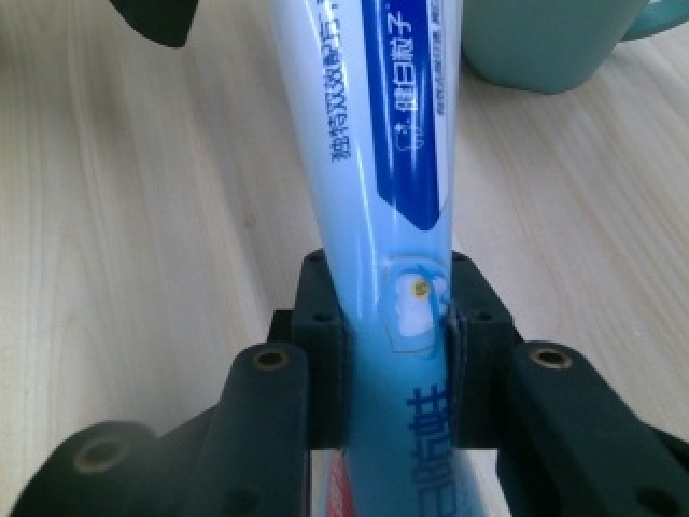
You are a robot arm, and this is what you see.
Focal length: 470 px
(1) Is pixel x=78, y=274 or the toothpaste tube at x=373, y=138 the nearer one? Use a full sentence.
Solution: Between the toothpaste tube at x=373, y=138 and pixel x=78, y=274, the nearer to the camera turns out to be the toothpaste tube at x=373, y=138.
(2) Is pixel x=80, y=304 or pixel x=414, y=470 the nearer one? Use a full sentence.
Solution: Between pixel x=414, y=470 and pixel x=80, y=304, the nearer to the camera turns out to be pixel x=414, y=470.
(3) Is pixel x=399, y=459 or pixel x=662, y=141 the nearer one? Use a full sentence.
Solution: Between pixel x=662, y=141 and pixel x=399, y=459, the nearer to the camera turns out to be pixel x=399, y=459.
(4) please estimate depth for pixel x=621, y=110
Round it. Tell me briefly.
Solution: Pixel x=621, y=110 has a depth from the camera of 0.22 m.
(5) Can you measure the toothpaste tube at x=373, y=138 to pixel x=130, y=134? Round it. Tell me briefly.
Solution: The toothpaste tube at x=373, y=138 and pixel x=130, y=134 are 0.20 m apart.
